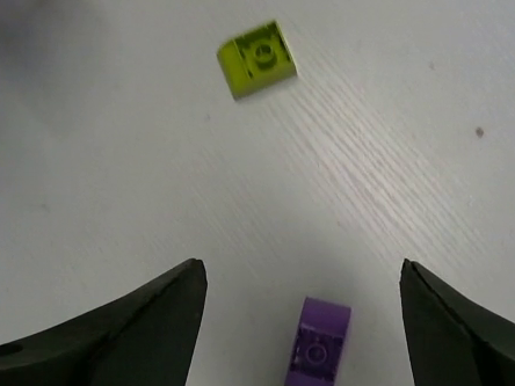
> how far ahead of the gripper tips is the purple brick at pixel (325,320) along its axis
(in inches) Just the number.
2.1
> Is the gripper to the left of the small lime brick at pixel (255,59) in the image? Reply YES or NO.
NO
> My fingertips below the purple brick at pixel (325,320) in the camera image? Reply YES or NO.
NO
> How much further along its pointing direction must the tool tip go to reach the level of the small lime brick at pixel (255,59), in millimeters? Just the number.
188
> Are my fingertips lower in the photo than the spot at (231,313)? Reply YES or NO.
NO
